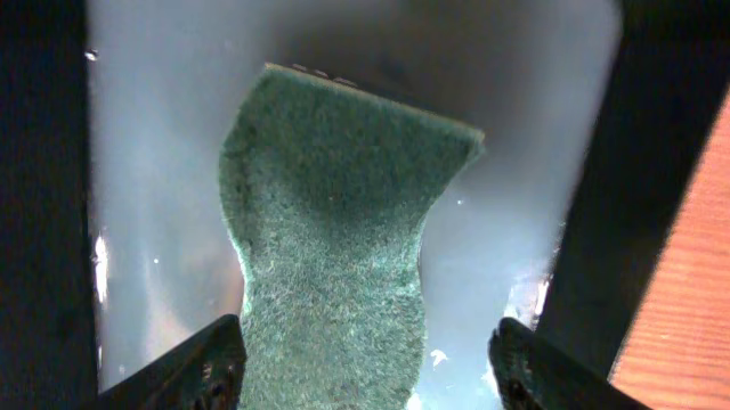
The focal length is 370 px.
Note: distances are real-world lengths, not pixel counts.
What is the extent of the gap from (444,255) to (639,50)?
9.6 centimetres

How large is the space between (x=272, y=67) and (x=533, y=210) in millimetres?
107

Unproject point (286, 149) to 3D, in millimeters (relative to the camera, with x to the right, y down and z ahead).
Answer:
(-29, -20, 130)

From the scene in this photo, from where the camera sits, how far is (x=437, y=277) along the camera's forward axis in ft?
0.473

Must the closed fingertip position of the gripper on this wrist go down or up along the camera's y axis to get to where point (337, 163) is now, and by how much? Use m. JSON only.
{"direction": "up", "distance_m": 0.049}

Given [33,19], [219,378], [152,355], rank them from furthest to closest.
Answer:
[152,355], [33,19], [219,378]

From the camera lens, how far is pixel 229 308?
0.150 metres

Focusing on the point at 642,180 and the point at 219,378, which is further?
the point at 642,180

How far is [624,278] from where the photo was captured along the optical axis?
5.53 inches

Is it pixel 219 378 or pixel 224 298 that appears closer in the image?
pixel 219 378

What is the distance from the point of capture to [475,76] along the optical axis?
12.6 cm

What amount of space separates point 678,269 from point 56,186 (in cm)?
23.7

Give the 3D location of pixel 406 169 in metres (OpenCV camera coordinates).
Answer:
(0.013, -0.013, 0.131)

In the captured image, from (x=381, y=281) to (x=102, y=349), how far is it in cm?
12.1

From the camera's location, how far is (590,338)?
0.146 metres

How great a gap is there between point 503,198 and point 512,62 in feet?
0.157

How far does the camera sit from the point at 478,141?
0.432 feet

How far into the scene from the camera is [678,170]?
0.129 m

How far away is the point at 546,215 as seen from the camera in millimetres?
139

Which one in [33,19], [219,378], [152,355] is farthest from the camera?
[152,355]

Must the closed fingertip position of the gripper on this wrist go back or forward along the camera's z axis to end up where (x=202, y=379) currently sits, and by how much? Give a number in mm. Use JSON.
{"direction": "back", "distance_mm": 21}

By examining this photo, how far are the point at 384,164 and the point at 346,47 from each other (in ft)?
0.137

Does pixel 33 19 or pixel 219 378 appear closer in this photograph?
pixel 219 378

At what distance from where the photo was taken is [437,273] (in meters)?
0.144

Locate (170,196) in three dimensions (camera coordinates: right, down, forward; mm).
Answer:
(-74, -4, 137)

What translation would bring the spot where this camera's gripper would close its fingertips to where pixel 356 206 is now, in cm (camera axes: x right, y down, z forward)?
(-0.4, -3.3, 4.1)

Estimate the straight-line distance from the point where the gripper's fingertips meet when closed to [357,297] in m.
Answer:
0.042
